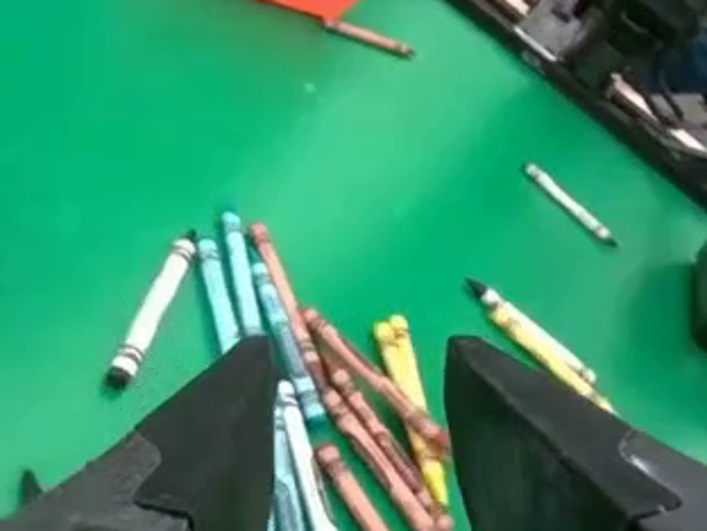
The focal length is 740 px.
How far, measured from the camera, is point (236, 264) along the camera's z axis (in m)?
0.326

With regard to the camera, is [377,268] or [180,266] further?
[377,268]

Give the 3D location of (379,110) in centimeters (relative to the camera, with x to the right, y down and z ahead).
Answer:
(1.7, -10.8, 51.2)

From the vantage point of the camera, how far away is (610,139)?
72.9cm

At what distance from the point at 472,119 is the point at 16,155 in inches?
14.91

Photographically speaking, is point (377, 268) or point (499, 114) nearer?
point (377, 268)

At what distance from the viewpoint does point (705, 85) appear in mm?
2330

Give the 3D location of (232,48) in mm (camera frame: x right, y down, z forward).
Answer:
(-77, -137, 456)

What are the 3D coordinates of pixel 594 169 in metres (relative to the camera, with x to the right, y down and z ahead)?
(0.209, -0.084, 0.655)

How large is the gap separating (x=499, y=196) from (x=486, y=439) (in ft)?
1.471

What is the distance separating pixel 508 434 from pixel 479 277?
364mm

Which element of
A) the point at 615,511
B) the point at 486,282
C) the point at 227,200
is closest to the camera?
the point at 615,511

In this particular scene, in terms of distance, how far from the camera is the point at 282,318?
1.042 ft

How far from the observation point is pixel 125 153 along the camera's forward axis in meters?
0.342

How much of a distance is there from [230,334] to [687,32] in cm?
55.7

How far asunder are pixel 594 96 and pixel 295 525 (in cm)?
58.5

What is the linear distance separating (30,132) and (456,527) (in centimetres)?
25.1

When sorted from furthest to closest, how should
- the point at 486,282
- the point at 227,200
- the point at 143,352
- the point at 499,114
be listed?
the point at 499,114
the point at 486,282
the point at 227,200
the point at 143,352

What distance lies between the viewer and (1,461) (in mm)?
222

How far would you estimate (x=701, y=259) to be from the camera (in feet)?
1.981

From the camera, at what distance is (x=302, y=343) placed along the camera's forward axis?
317 mm

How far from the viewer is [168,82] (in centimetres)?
39.6
